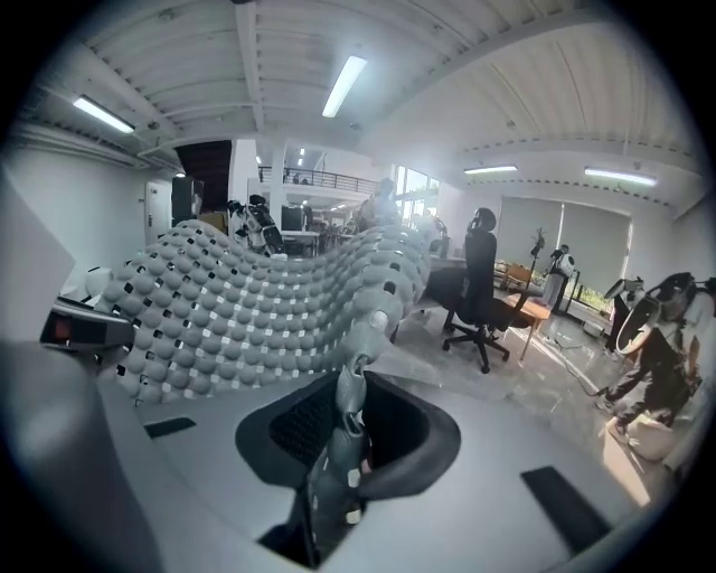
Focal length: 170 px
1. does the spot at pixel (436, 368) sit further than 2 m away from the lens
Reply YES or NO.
NO
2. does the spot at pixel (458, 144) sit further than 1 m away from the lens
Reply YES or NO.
YES
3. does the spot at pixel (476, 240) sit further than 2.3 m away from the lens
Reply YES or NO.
NO
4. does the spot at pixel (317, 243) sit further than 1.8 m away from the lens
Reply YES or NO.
YES
